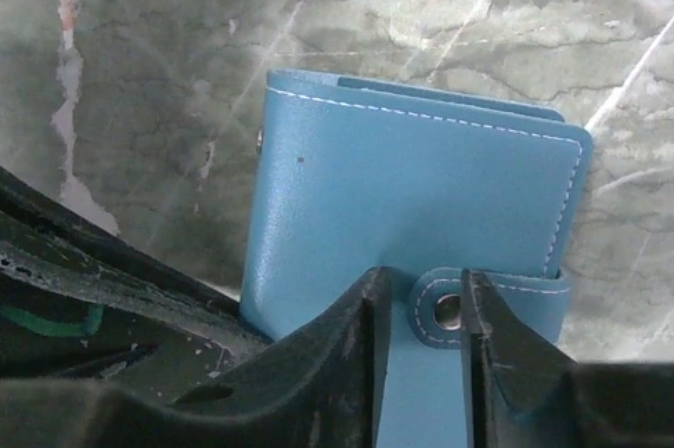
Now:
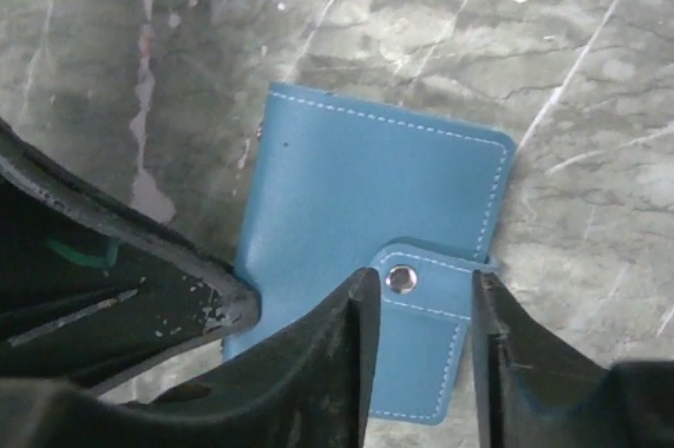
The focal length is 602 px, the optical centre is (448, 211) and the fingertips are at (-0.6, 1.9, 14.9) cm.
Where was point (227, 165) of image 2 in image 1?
[186, 174]
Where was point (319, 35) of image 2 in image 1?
[307, 8]
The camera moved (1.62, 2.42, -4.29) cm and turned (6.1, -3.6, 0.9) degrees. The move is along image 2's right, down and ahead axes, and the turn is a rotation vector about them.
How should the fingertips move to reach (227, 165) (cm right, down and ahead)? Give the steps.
In image 1: (186, 174)
Lens distortion: small
With the camera's turn undone = (186, 174) rotated by (-6.1, 3.6, -0.9) degrees = (230, 242)
Parallax in y = 242 - 165 = 77 px
Pixels from centre = 242 - 211 = 31 px
Depth = (focal length * move down - pixels from centre * move ahead) / parallax = (602 * 2.42 - 31 * (-4.29)) / 77 = (1456.84 - (-132.99)) / 77 = 1589.83 / 77 = 20.6 cm
Right of the camera = (x - centre x) * depth / focal length = (227 - 448) * 20.6 / 602 = -7.6 cm
Down from the camera = (y - centre y) * depth / focal length = (165 - 211) * 20.6 / 602 = -1.6 cm
Offset = (right, down, depth) - fingertips = (-7.6, -1.6, 20.6) - (-0.6, 1.9, 14.9) = (-7.0, -3.5, 5.7) cm
Would the fingertips close on that exact spot? no
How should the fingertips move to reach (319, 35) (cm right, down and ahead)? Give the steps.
In image 1: (307, 8)
Lens distortion: small
With the camera's turn undone = (307, 8) rotated by (-6.1, 3.6, -0.9) degrees = (347, 81)
Parallax in y = 81 - 35 = 46 px
Pixels from centre = 81 - 211 = -130 px
Depth = (focal length * move down - pixels from centre * move ahead) / parallax = (602 * 2.42 - (-130) * (-4.29)) / 46 = (1456.84 - 557.7) / 46 = 899.14 / 46 = 19.5 cm
Right of the camera = (x - centre x) * depth / focal length = (319 - 448) * 19.5 / 602 = -4.2 cm
Down from the camera = (y - centre y) * depth / focal length = (35 - 211) * 19.5 / 602 = -5.7 cm
Offset = (right, down, depth) - fingertips = (-4.2, -5.7, 19.5) - (-0.6, 1.9, 14.9) = (-3.6, -7.6, 4.6) cm
Would the fingertips close on that exact spot? no
